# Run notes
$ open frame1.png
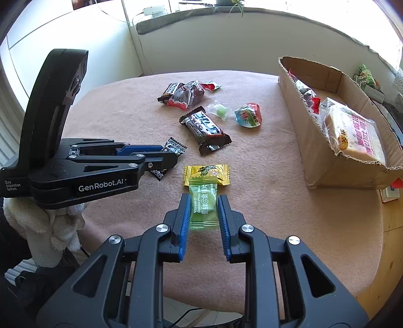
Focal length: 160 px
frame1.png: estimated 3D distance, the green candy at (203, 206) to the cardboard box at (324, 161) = 11 cm.
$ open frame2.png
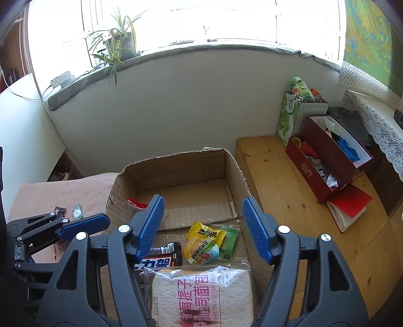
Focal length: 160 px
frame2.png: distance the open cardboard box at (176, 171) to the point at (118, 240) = 18 cm.
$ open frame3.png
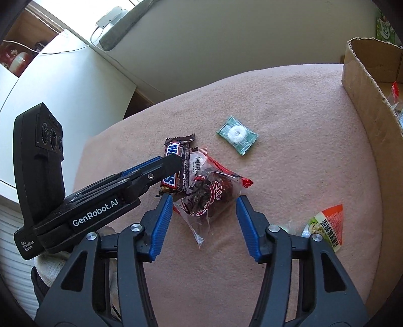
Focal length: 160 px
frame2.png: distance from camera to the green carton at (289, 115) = 58 cm.
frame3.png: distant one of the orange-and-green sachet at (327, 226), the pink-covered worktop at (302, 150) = The pink-covered worktop.
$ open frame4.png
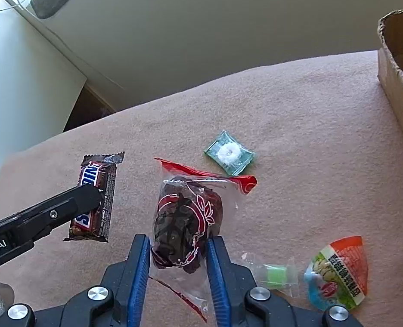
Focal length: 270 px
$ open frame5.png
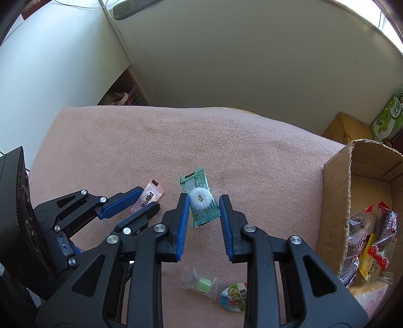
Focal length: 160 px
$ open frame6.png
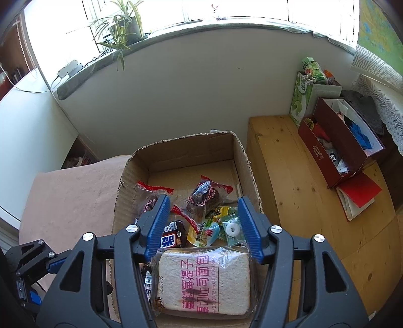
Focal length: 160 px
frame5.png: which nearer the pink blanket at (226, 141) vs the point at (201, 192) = The point at (201, 192).
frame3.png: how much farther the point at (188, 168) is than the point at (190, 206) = 5 cm.
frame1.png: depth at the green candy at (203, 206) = 11 cm.
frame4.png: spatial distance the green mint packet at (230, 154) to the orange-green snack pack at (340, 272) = 12 cm.
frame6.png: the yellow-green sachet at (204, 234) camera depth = 18 cm.
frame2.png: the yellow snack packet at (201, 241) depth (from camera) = 17 cm.
